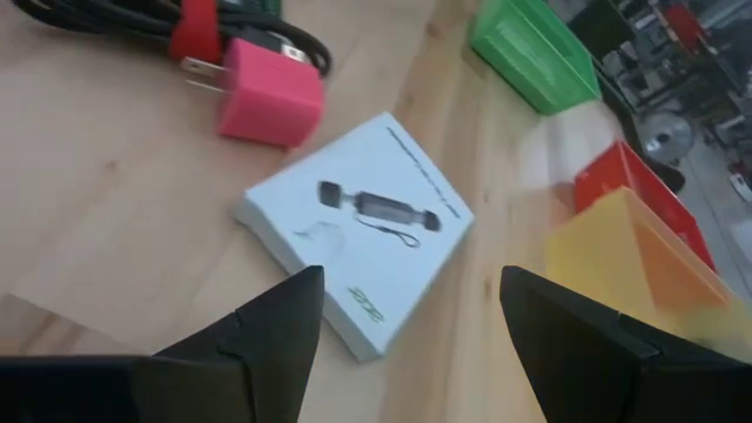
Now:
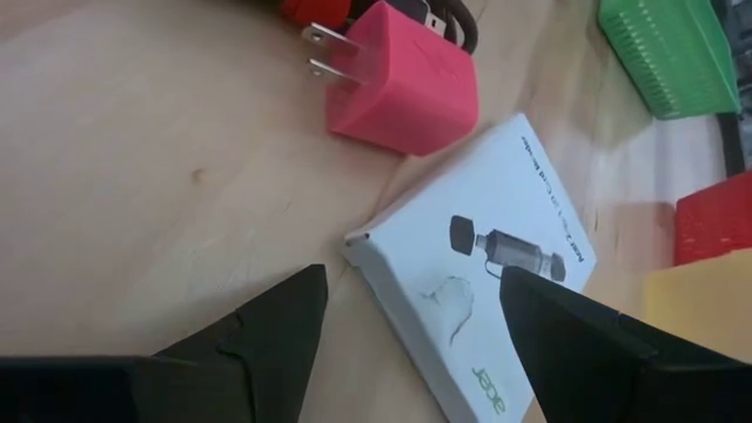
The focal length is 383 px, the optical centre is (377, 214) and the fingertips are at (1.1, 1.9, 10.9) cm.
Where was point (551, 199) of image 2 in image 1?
[420, 171]
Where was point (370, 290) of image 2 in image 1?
[259, 240]
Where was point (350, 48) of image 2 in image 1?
[222, 73]
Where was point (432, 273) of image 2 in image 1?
[304, 219]
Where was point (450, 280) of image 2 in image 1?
[322, 225]
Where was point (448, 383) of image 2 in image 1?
[327, 300]
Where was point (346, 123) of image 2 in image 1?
[224, 125]
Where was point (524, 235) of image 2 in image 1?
[393, 197]
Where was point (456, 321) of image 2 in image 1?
[328, 252]
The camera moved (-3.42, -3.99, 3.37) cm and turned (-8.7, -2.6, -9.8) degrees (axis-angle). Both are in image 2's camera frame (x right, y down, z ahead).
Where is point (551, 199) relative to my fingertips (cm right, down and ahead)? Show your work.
In image 1: (420, 171)
Lens distortion: small
Corrected for the turn = (420, 171) rotated by (8.7, 2.6, 9.8) degrees = (451, 120)
Disparity in x = 451 - 551 = -100 px
Pixels from centre = 451 - 377 = 74 px
Depth = (focal length * move right - pixels from centre * move ahead) / disparity = (383 * (-3.42) - 74 * 3.37) / (-100) = (-1309.86 - 249.38) / (-100) = -1559.24 / (-100) = 15.6 cm
Right of the camera = (x - centre x) * depth / focal length = (551 - 377) * 15.6 / 383 = 7.1 cm
Down from the camera = (y - centre y) * depth / focal length = (199 - 214) * 15.6 / 383 = -0.6 cm
Offset = (right, down, depth) - fingertips = (7.1, -0.6, 15.6) - (1.1, 1.9, 10.9) = (6.0, -2.5, 4.7) cm
Between the fingers? no
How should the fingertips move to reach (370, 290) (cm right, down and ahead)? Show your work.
In image 1: (259, 240)
Lens distortion: small
Corrected for the turn = (259, 240) rotated by (8.7, 2.6, 9.8) degrees = (279, 163)
Disparity in y = 163 - 290 = -127 px
Pixels from centre = 163 - 214 = -51 px
Depth = (focal length * move down - pixels from centre * move ahead) / disparity = (383 * (-3.99) - (-51) * 3.37) / (-127) = (-1528.17 - (-171.87)) / (-127) = -1356.3 / (-127) = 10.7 cm
Right of the camera = (x - centre x) * depth / focal length = (370 - 377) * 10.7 / 383 = -0.2 cm
Down from the camera = (y - centre y) * depth / focal length = (290 - 214) * 10.7 / 383 = 2.1 cm
Offset = (right, down, depth) - fingertips = (-0.2, 2.1, 10.7) - (1.1, 1.9, 10.9) = (-1.3, 0.2, -0.2) cm
Between the fingers? yes
